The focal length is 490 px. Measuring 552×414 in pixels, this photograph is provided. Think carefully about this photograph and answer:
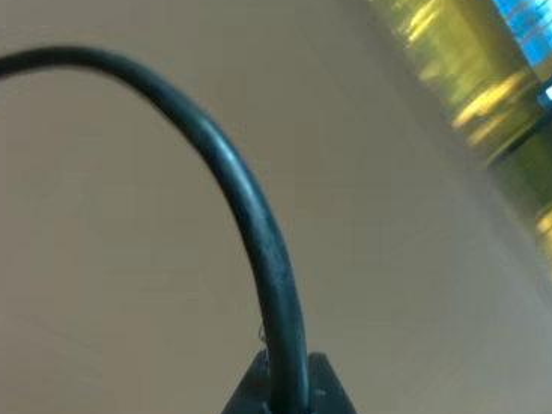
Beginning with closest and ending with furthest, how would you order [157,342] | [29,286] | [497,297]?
[29,286] < [157,342] < [497,297]

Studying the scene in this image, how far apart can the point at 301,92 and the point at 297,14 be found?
0.243 feet

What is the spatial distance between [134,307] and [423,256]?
0.351m

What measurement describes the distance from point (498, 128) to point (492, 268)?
227.8 centimetres

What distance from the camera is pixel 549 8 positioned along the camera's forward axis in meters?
2.463

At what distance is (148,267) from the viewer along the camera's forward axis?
1.780ft

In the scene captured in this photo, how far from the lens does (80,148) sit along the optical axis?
472mm

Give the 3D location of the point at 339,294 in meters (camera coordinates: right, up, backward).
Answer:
(0.079, -0.108, -0.602)

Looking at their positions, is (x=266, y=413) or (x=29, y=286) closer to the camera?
(x=266, y=413)

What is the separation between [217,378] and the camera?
63.1 cm

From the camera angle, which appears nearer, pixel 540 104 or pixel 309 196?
pixel 309 196

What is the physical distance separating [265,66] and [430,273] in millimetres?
337

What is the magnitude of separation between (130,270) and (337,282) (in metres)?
0.242

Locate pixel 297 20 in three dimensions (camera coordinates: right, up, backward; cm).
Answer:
(2.0, 17.6, -45.8)

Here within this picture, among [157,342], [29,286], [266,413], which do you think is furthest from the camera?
[157,342]

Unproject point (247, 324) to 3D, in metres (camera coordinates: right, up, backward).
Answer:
(-0.034, -0.144, -0.602)

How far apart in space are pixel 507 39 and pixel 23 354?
2702 millimetres

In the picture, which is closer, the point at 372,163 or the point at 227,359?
the point at 372,163

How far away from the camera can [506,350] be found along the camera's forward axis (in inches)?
27.79

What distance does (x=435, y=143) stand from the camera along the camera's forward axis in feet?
1.774

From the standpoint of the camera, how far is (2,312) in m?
0.534

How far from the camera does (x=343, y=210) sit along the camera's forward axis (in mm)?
553

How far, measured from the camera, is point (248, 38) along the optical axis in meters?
0.457
